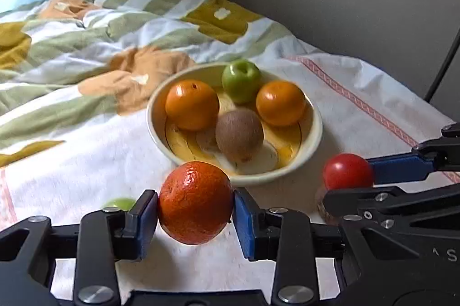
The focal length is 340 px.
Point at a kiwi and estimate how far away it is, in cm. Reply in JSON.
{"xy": [240, 134], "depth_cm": 34.2}
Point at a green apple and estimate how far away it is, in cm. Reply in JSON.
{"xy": [240, 77], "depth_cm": 40.5}
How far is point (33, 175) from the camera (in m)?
0.35
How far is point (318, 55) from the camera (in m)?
0.53
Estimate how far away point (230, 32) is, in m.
0.94
